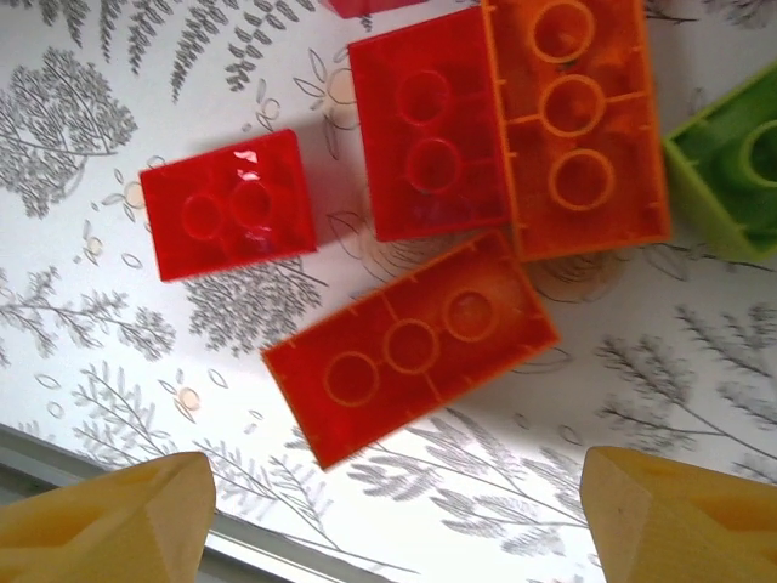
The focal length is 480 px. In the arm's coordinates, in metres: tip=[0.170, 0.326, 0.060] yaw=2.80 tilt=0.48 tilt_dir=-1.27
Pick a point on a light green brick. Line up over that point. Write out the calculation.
Light green brick: pixel (729, 170)
Spot straight below the gripper: (443, 403)
Offset right in the picture ≈ 0.065 m
Offset up in the picture ≈ 0.059 m
Picture right, in the arm's axes = (cos(yaw), sin(yaw)) = (cos(2.80), sin(2.80)) = (-0.942, 0.335)
Picture up, in the arm's axes = (-sin(yaw), cos(yaw)) = (-0.335, -0.942)
Move = offset right × picture right + offset up × picture up = 0.065 × (-0.942, 0.335) + 0.059 × (-0.335, -0.942) = (-0.081, -0.034) m
Target = tip + move = (0.170, 0.326) + (-0.081, -0.034) = (0.089, 0.292) m
Distance to move = √((-0.081)² + (-0.034)²) = 0.088 m
Lined up already (within 0.02 m)? 0.088 ≥ 0.02, so no
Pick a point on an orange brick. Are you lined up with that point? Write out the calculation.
Orange brick: pixel (578, 122)
Spot straight below the gripper: (443, 403)
Offset right in the picture ≈ 0.035 m
Offset up in the picture ≈ 0.072 m
Picture right, in the arm's axes = (cos(yaw), sin(yaw)) = (cos(2.80), sin(2.80)) = (-0.942, 0.335)
Picture up, in the arm's axes = (-sin(yaw), cos(yaw)) = (-0.335, -0.942)
Move = offset right × picture right + offset up × picture up = 0.035 × (-0.942, 0.335) + 0.072 × (-0.335, -0.942) = (-0.057, -0.056) m
Target = tip + move = (0.170, 0.326) + (-0.057, -0.056) = (0.113, 0.270) m
Distance to move = √((-0.057)² + (-0.056)²) = 0.080 m
Lined up (within 0.02 m)? 0.080 ≥ 0.02, so no
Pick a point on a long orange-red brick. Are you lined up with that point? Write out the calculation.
Long orange-red brick: pixel (407, 351)
Spot straight below the gripper: (443, 403)
Offset right in the picture ≈ -0.004 m
Offset up in the picture ≈ 0.020 m
Picture right, in the arm's axes = (cos(yaw), sin(yaw)) = (cos(2.80), sin(2.80)) = (-0.942, 0.335)
Picture up, in the arm's axes = (-sin(yaw), cos(yaw)) = (-0.335, -0.942)
Move = offset right × picture right + offset up × picture up = -0.004 × (-0.942, 0.335) + 0.020 × (-0.335, -0.942) = (-0.003, -0.020) m
Target = tip + move = (0.170, 0.326) + (-0.003, -0.020) = (0.167, 0.306) m
Distance to move = √((-0.003)² + (-0.020)²) = 0.02022 m
Lined up (within 0.02 m)? 0.02022 ≥ 0.02, so no
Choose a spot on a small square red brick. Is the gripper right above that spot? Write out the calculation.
Small square red brick: pixel (226, 205)
Spot straight below the gripper: (443, 403)
Offset right in the picture ≈ -0.053 m
Offset up in the picture ≈ 0.057 m
Picture right, in the arm's axes = (cos(yaw), sin(yaw)) = (cos(2.80), sin(2.80)) = (-0.942, 0.335)
Picture up, in the arm's axes = (-sin(yaw), cos(yaw)) = (-0.335, -0.942)
Move = offset right × picture right + offset up × picture up = -0.053 × (-0.942, 0.335) + 0.057 × (-0.335, -0.942) = (0.031, -0.071) m
Target = tip + move = (0.170, 0.326) + (0.031, -0.071) = (0.201, 0.255) m
Distance to move = √(0.031² + (-0.071)²) = 0.077 m
Lined up (within 0.02 m)? 0.077 ≥ 0.02, so no
